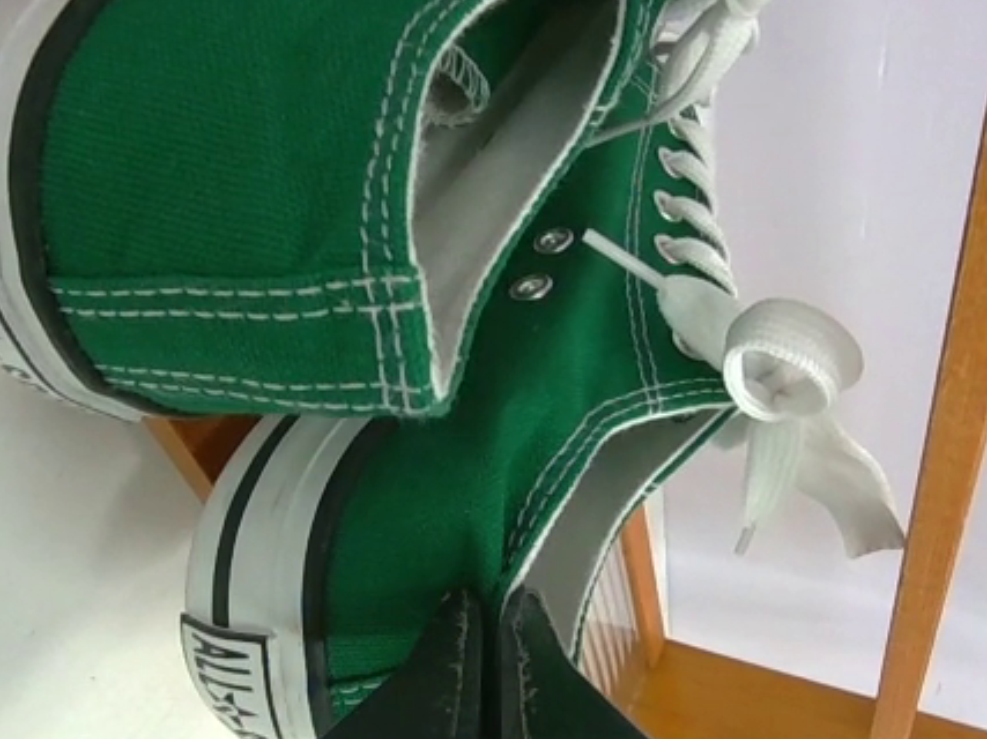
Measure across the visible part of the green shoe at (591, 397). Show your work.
Physical size ≈ 10.7 cm
Edges: (198, 533), (825, 318)
Size in pixels = √((825 - 198)² + (533 - 318)²) = 663 px
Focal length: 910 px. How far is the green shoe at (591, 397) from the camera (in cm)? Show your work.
Distance = focal length × physical size / size in pixels = 910 × 10.7 / 663 = 14.7 cm
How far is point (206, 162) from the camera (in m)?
0.104
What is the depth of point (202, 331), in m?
0.107
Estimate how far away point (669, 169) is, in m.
0.160
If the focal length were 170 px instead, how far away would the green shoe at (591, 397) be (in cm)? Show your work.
Distance = focal length × physical size / size in pixels = 170 × 10.7 / 663 = 2.7 cm
